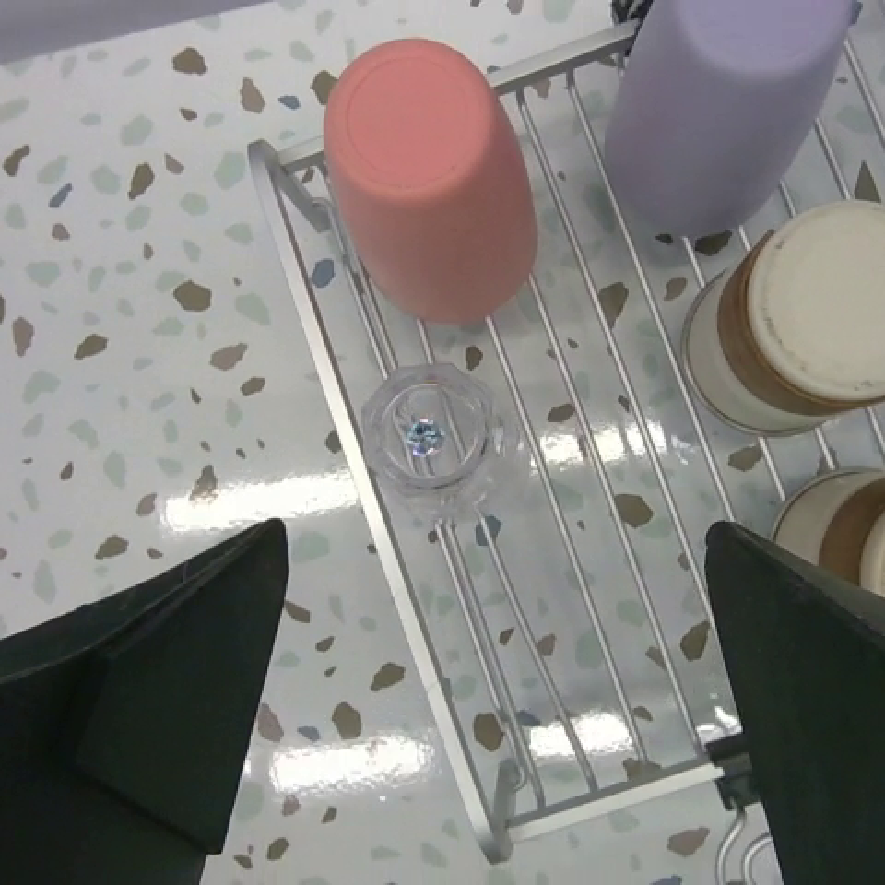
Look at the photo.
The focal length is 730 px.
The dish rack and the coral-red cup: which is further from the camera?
the dish rack

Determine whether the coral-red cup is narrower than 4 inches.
yes

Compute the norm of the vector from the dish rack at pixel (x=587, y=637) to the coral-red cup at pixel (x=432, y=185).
9.0 inches

